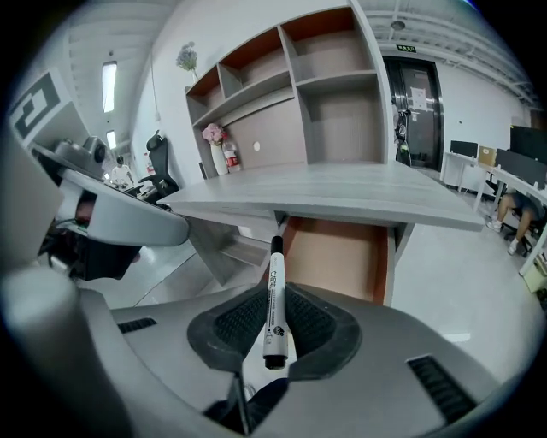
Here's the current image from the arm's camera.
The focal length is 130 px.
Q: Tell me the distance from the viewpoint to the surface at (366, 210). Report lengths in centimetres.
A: 11.0 cm.
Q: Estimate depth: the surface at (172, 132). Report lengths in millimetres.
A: 926 mm.
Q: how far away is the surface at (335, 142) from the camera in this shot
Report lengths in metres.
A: 0.431 m.
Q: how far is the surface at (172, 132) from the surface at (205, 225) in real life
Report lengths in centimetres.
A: 111.9 cm.
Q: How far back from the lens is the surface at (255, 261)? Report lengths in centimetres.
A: 67.8 cm.
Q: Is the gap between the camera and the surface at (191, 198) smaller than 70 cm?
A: Yes.
